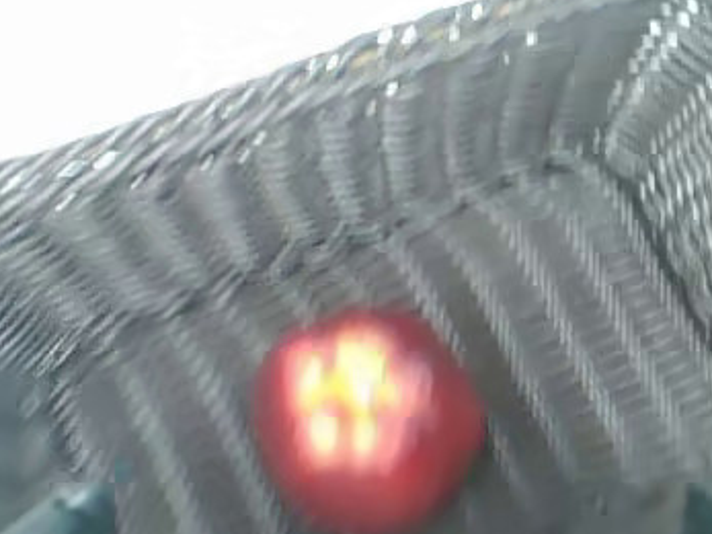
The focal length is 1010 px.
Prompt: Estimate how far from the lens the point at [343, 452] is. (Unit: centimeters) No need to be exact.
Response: 29

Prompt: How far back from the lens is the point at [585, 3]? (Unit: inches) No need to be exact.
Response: 11

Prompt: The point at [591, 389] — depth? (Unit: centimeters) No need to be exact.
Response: 33

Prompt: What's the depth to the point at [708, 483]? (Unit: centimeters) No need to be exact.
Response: 32

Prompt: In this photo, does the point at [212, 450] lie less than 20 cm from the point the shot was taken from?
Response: no

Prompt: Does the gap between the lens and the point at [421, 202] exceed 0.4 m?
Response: no

